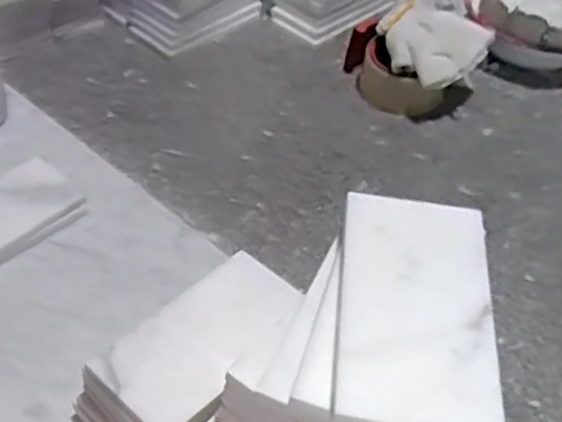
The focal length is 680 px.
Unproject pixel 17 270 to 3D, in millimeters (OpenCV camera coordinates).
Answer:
(-226, 49, 554)

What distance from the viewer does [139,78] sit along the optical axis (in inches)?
31.69

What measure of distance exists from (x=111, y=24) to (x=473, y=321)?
2.179 ft

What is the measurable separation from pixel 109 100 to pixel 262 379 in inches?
20.07

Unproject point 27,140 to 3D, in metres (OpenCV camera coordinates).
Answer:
(-0.250, -0.071, 0.656)

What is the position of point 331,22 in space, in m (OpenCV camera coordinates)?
(0.056, -0.229, 0.907)

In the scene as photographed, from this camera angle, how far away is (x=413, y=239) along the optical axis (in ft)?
1.282

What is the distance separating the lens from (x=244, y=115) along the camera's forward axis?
2.486 ft

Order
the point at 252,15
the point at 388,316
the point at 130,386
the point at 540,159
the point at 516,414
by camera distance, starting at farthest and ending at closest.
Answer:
the point at 252,15 → the point at 540,159 → the point at 516,414 → the point at 130,386 → the point at 388,316

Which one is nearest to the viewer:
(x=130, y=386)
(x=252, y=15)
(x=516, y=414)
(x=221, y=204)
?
(x=130, y=386)

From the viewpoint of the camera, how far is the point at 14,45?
77.9 cm

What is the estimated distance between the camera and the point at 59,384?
0.476 metres

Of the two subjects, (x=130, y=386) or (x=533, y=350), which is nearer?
(x=130, y=386)

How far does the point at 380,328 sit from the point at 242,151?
39.9 centimetres

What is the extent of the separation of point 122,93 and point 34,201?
222mm

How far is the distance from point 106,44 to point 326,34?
0.275 m

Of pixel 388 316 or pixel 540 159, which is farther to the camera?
pixel 540 159

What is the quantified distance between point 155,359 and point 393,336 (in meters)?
0.159

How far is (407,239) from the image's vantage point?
1.280ft

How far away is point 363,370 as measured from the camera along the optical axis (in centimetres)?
32.6

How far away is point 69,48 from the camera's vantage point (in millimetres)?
836

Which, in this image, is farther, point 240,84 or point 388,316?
point 240,84

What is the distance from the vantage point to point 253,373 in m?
0.345
